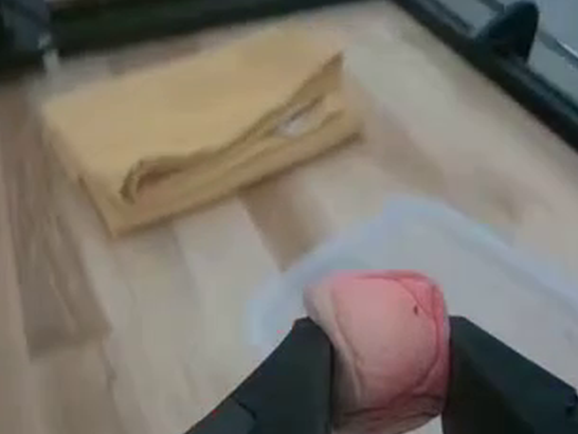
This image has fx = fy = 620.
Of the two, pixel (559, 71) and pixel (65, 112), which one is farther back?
pixel (559, 71)

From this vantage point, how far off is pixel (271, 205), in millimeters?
380

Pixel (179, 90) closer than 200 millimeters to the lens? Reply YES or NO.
NO

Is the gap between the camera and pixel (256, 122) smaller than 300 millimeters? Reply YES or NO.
NO

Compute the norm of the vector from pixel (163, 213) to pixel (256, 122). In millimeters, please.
81

